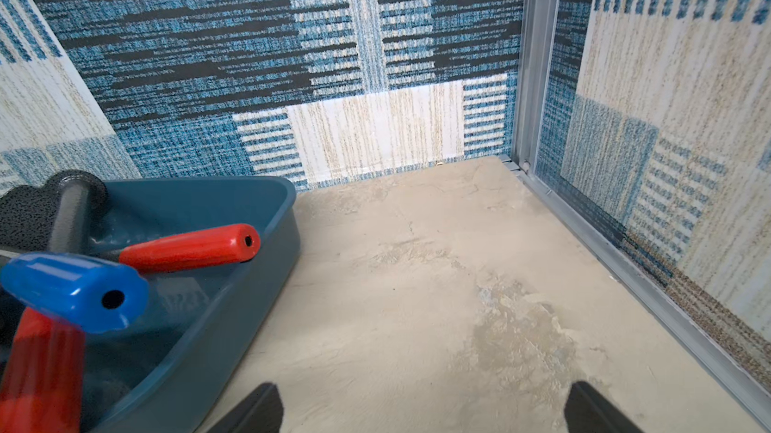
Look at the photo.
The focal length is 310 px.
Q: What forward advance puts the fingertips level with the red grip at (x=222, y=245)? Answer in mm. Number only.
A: 124
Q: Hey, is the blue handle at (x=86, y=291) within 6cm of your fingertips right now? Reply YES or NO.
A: NO
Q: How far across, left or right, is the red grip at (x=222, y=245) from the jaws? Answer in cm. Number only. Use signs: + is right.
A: -14.0
